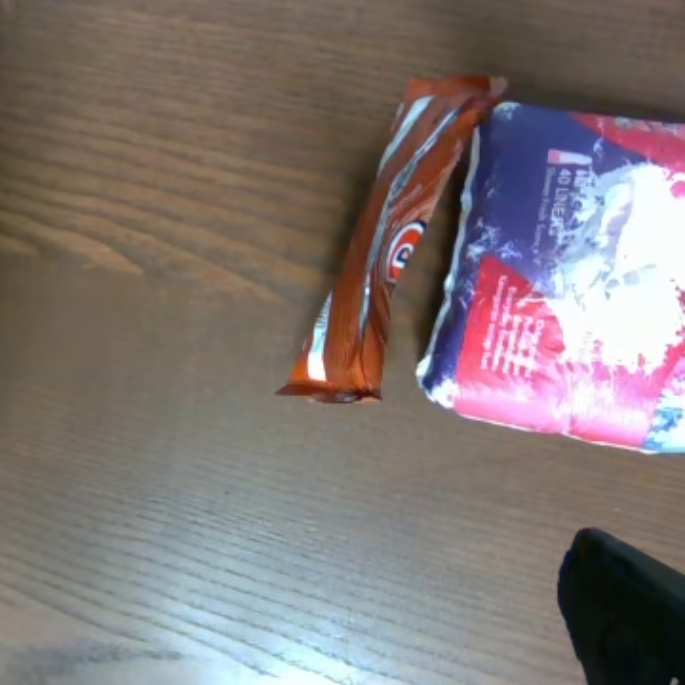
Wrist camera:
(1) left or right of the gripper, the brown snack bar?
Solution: My answer: right.
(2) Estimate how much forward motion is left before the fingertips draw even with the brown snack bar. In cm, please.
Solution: About 20.9 centimetres.
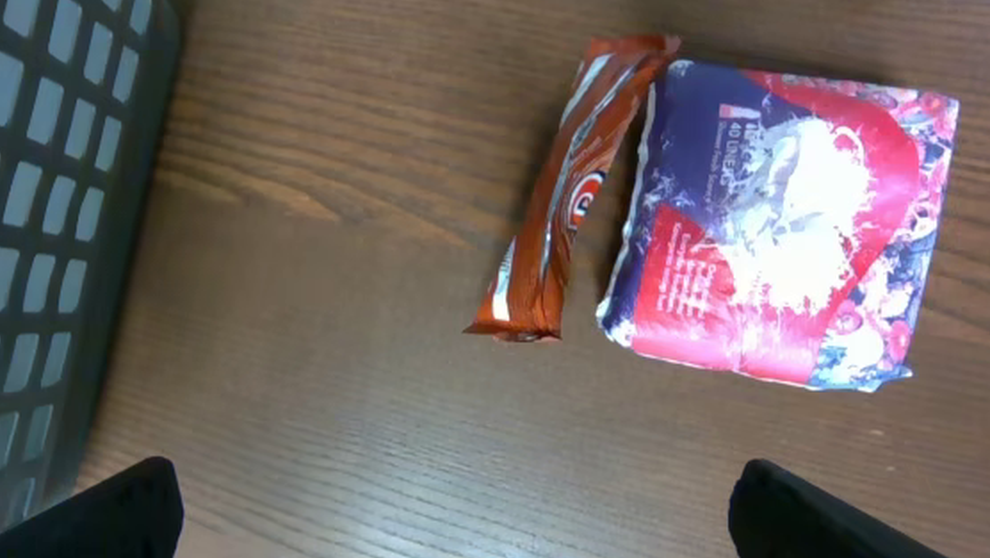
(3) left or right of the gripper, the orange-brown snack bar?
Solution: My answer: right.
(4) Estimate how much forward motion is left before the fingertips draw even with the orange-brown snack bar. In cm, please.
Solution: About 21.3 centimetres.
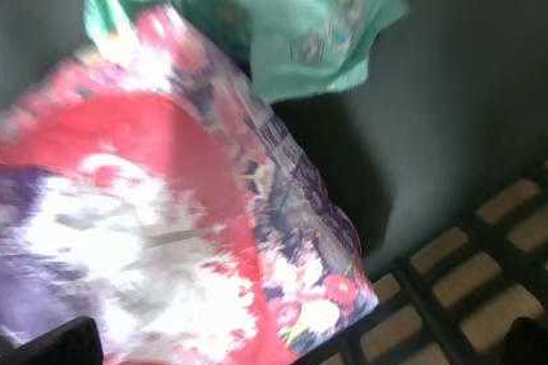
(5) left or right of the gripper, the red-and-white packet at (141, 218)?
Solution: My answer: left.
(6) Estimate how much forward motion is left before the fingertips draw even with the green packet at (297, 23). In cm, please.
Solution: About 8.7 centimetres.
